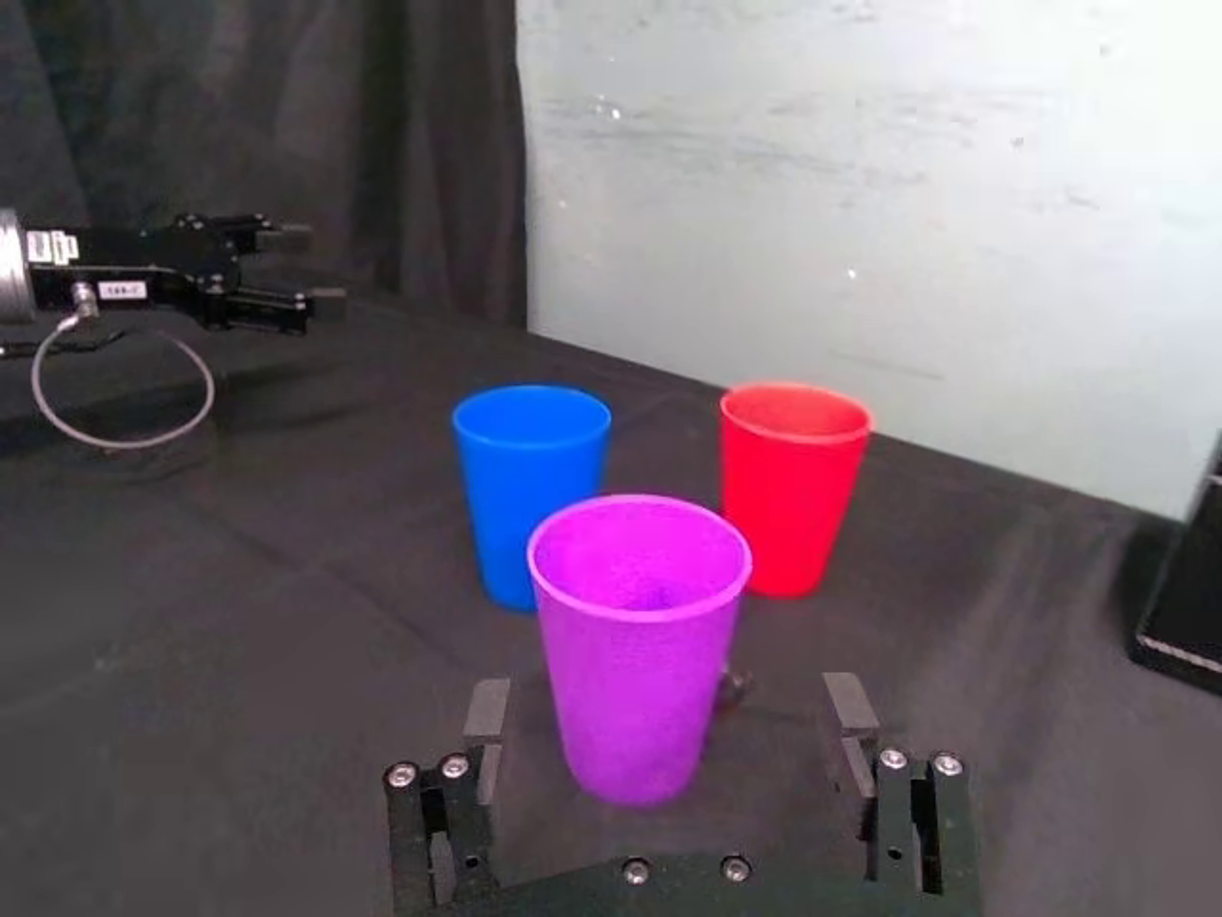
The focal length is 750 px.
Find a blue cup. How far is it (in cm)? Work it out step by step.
Location: (531, 490)
Edge pixels: (469, 508), (602, 482)
Size in the image = √((602 - 469)² + (508 - 482)²) = 136 px
Real size ≈ 5.5 cm
Depth = focal length · real size / size in the image = 750 · 5.5 / 136 = 30.3 cm
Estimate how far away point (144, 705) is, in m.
0.262
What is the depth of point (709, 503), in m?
0.415
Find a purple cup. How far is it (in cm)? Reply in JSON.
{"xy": [640, 644], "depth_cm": 19.1}
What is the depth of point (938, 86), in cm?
67.6
